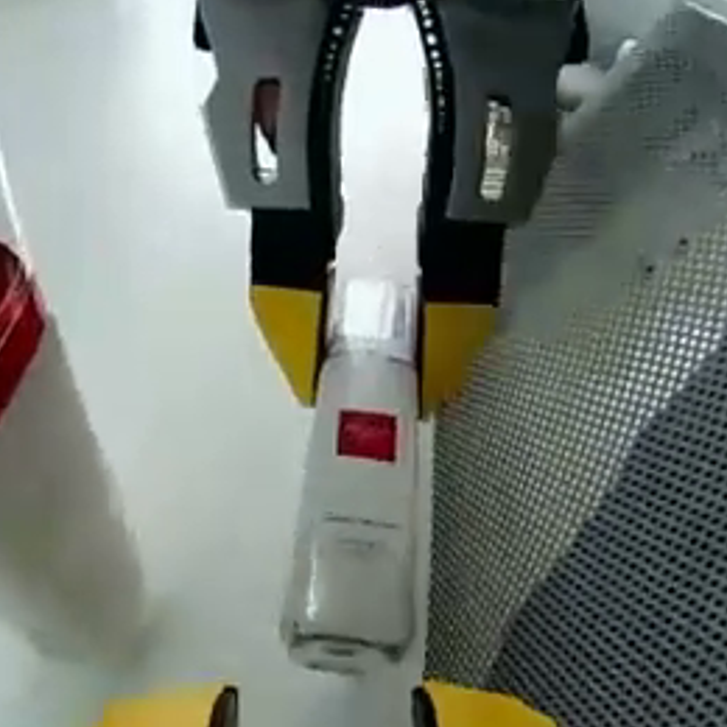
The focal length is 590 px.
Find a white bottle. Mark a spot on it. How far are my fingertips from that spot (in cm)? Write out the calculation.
Where the fingertips would meet: at (303, 644), depth ≈ 12.4 cm
White bottle: at (353, 610), depth ≈ 12.1 cm
Ahead = object depth − fingertip depth = 12.1 − 12.4 = -0.3 cm
Right of the fingertips ≈ 1.1 cm
Down from the fingertips ≈ -0.9 cm
Total distance = √(ahead² + right² + down²) = √((-0.3)² + 1.1² + (-0.9)²) = 1.5 cm
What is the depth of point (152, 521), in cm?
19.2
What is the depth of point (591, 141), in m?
0.207
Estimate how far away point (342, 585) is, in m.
0.124
